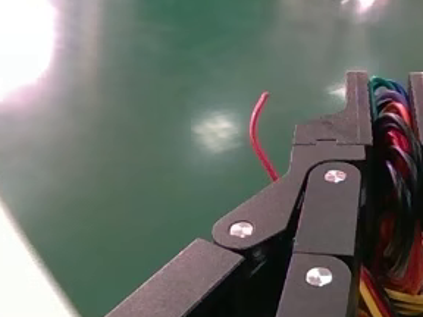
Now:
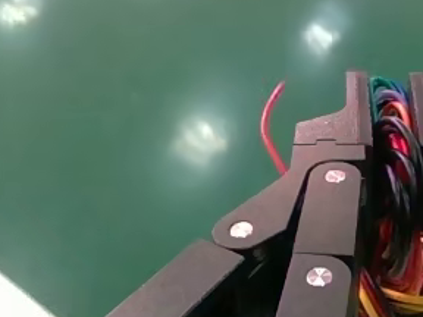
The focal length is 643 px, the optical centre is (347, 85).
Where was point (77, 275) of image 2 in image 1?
out of view
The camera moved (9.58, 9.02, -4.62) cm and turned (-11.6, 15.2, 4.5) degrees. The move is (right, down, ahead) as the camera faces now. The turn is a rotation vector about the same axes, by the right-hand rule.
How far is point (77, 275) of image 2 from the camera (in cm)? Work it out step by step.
Same point in image 1: out of view, so can't triangulate
Depth by eye ≈ 136.3 cm
